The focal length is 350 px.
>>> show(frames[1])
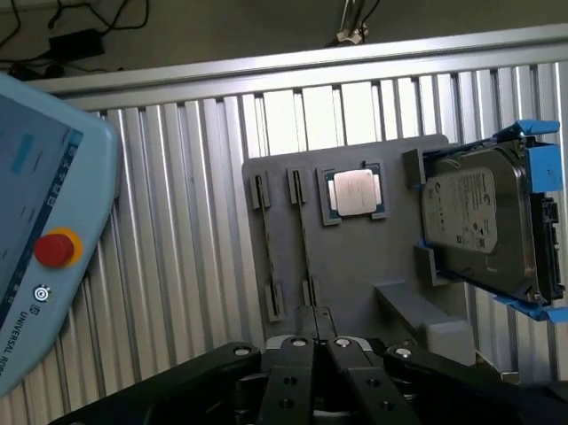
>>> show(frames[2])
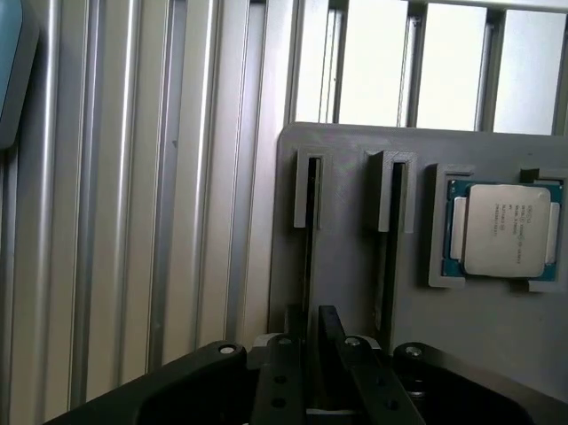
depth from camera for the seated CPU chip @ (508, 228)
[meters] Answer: 0.157
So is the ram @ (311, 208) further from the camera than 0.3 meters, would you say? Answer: No.
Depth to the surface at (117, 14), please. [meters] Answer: 0.178
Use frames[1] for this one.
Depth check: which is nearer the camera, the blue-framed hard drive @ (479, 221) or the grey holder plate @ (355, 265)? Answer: blue-framed hard drive
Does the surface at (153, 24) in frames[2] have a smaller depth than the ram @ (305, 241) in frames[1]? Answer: Yes.
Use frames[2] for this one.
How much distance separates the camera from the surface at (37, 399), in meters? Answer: 0.185
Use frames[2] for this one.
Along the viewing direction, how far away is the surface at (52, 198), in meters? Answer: 0.182
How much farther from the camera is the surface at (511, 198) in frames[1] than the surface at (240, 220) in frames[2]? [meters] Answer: 0.030
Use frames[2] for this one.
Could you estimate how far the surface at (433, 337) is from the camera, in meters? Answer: 0.174
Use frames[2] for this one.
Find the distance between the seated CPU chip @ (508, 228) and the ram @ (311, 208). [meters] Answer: 0.090
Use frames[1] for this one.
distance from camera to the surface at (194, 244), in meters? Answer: 0.364
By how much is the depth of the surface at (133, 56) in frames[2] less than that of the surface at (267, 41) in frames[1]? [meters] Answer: 1.005
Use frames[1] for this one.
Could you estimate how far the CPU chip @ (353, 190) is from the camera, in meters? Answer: 0.335
